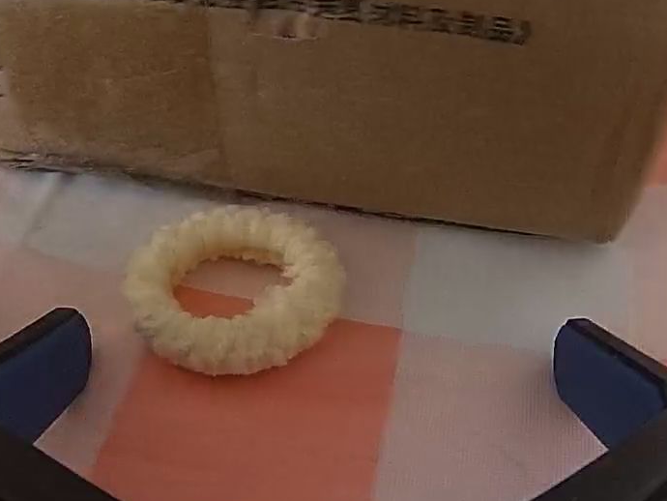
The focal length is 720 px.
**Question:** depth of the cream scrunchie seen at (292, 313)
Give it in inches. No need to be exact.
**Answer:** 6 inches

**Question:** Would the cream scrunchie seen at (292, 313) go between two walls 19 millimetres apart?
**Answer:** no

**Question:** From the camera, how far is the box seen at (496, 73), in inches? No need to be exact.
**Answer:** 5 inches

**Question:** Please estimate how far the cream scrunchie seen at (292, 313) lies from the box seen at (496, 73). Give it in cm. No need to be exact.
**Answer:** 6 centimetres

